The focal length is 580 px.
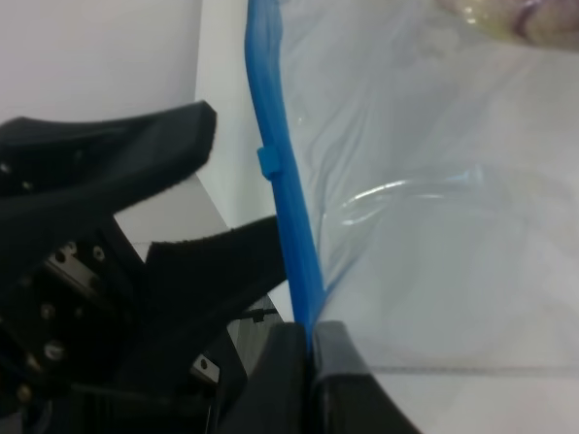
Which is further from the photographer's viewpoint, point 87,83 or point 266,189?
point 87,83

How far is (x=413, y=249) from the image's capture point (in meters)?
0.34

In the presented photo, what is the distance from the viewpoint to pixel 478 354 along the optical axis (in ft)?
0.96

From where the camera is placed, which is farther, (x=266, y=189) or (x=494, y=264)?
(x=266, y=189)

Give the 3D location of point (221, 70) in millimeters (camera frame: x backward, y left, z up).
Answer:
(-628, 73, 157)

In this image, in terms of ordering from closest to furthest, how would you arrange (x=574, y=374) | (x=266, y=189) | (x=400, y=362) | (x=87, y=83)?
(x=574, y=374), (x=400, y=362), (x=266, y=189), (x=87, y=83)

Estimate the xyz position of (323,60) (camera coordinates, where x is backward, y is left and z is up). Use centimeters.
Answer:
(-42.6, -2.5, 11.4)

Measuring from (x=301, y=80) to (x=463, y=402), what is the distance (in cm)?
26.8

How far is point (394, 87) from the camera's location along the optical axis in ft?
1.15

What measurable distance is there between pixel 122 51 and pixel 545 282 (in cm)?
59.9

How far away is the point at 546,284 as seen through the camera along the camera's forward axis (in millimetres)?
255

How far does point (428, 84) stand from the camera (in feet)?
1.05

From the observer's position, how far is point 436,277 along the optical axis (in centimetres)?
31.9

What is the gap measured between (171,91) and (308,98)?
379mm

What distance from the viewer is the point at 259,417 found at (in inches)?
3.25

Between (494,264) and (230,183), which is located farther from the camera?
(230,183)

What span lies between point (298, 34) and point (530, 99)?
0.24m

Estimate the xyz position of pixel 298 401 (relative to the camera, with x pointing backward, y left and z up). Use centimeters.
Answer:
(-8.9, -0.1, -2.8)

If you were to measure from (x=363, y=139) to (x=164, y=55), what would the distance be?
435 millimetres

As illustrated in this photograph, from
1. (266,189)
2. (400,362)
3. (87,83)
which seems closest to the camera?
(400,362)

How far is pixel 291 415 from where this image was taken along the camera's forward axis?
0.08 m

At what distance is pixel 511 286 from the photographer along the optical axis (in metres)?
0.27

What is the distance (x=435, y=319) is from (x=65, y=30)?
554 millimetres
